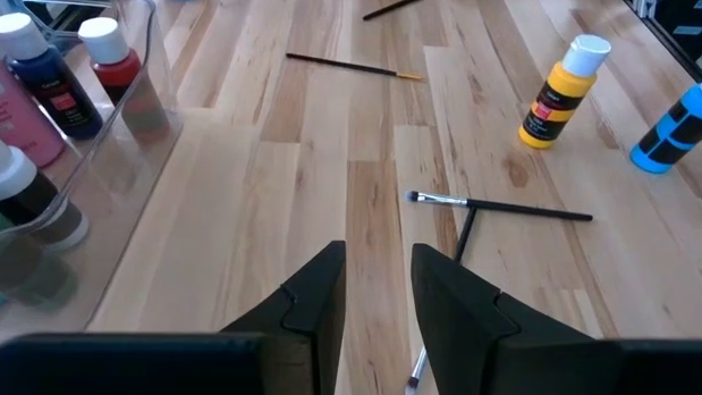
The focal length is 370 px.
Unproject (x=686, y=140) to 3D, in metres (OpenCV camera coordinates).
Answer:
(0.281, -0.048, 0.306)

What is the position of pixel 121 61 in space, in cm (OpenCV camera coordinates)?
(-17.2, -10.2, 27.4)

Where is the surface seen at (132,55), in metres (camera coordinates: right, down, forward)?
(-0.167, -0.109, 0.279)

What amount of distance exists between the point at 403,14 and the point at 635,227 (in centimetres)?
37.1

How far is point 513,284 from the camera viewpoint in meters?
0.265

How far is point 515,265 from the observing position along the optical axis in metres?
0.275

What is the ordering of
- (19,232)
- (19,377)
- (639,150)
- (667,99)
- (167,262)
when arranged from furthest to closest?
(667,99) → (639,150) → (167,262) → (19,232) → (19,377)

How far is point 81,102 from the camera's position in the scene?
309mm

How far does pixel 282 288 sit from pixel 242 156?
273 millimetres

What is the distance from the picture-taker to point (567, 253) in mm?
283

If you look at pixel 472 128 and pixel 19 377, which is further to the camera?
pixel 472 128

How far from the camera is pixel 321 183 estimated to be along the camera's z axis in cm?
31.4

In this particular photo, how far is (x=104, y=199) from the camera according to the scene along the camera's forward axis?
11.35 inches

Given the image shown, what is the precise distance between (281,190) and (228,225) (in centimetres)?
5.2

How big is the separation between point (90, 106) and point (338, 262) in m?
0.337

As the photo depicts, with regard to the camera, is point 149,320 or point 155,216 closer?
point 149,320

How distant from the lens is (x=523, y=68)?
430mm

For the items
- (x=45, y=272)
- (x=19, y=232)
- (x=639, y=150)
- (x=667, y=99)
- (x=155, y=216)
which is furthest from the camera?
(x=667, y=99)

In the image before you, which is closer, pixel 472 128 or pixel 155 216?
pixel 155 216

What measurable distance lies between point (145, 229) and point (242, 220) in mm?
73

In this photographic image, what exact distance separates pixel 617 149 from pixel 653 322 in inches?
6.92

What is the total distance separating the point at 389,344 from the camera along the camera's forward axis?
0.236 metres

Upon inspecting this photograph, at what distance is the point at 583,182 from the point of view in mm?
327
